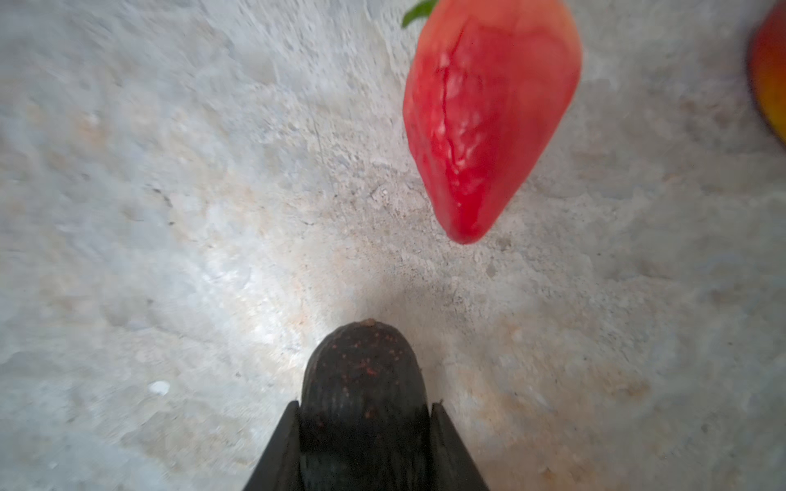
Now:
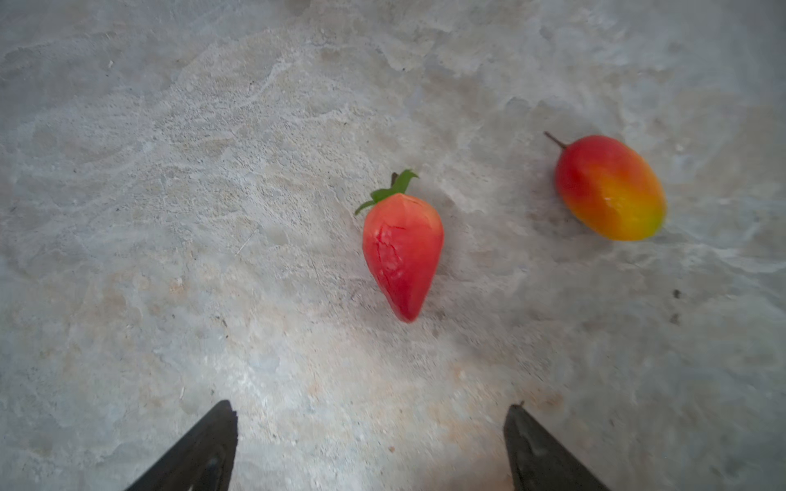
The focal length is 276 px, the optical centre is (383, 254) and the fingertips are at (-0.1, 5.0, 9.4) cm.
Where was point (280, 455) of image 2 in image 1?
[245, 400]
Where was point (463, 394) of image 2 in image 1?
[512, 361]
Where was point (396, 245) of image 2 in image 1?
[487, 74]
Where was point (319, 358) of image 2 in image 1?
[312, 279]
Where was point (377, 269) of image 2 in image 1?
[434, 128]
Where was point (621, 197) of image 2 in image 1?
out of view
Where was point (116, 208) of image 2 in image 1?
out of view
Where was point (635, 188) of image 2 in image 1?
out of view
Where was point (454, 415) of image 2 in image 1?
[493, 387]
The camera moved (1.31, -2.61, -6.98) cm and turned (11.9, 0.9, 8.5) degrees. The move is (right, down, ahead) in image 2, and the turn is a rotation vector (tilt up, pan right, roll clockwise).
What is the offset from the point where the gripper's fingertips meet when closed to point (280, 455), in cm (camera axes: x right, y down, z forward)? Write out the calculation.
Same point in image 1: (245, 400)
Lens distortion: small, but non-square pixels can throw off triangulation
Depth by eye ~ 18.1 cm
Right of the camera ~ -6.7 cm
Down from the camera ~ 12.3 cm
From the fingertips = (right, down, depth) - fingertips = (-6.7, 12.3, 18.1) - (-0.1, 5.0, 9.4) = (-6.6, 7.3, 8.7) cm
Between the fingers? no
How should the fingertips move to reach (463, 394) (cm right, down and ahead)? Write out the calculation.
Same point in image 1: (512, 361)
Lens distortion: small
With the camera's turn undone = (512, 361) rotated by (-11.9, -0.9, -8.5) degrees = (540, 409)
Shift in x = 540 - 463 = 77 px
Pixels from centre = 540 - 383 = 157 px
Depth = (focal length * move right - pixels from centre * move ahead) / shift = (276 * 1.31 - 157 * (-6.98)) / 77 = (361.56 - (-1095.86)) / 77 = 1457.42 / 77 = 18.9 cm
Right of the camera ~ 5.5 cm
Down from the camera ~ 9.0 cm
From the fingertips = (right, down, depth) - fingertips = (5.5, 9.0, 18.9) - (-0.1, 5.0, 9.4) = (5.6, 4.0, 9.5) cm
Between the fingers? no
